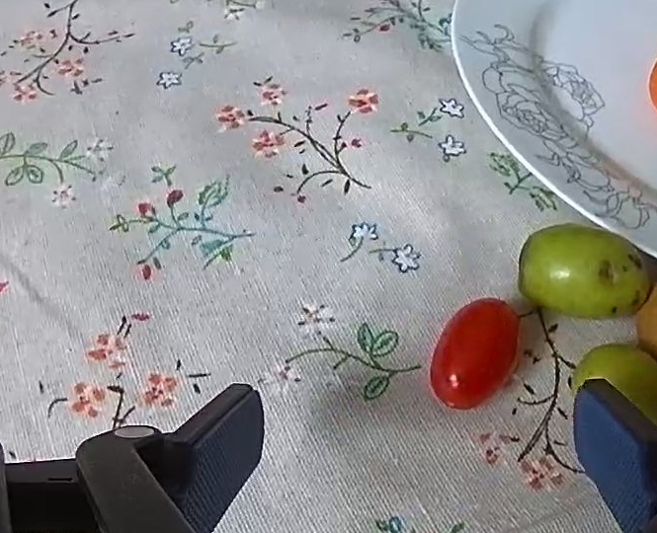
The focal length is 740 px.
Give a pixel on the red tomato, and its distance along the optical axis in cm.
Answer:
[475,352], 18.4 cm

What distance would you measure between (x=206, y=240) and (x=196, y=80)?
7.3 cm

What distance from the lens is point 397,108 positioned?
0.814ft

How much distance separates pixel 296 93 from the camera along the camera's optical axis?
25.6 centimetres

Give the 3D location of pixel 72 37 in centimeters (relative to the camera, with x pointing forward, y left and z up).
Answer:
(27.4, 10.5, 9.0)

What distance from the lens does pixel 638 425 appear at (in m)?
0.11

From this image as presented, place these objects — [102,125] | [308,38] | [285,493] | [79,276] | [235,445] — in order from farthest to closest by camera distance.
[308,38] → [102,125] → [79,276] → [285,493] → [235,445]

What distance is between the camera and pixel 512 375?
0.20m

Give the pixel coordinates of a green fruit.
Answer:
(631, 382)

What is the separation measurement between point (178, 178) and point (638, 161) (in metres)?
0.15

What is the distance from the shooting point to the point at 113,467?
0.09 meters

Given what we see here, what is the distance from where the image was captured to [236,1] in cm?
27.9

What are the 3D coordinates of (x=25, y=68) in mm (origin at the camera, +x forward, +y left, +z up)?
(263, 120, 74)

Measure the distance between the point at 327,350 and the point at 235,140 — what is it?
3.30 inches

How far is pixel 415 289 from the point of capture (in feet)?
0.69

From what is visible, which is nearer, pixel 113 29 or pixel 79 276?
pixel 79 276

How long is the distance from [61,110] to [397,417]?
161 millimetres

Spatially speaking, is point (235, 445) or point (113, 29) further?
point (113, 29)

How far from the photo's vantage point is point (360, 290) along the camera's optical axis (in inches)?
8.34
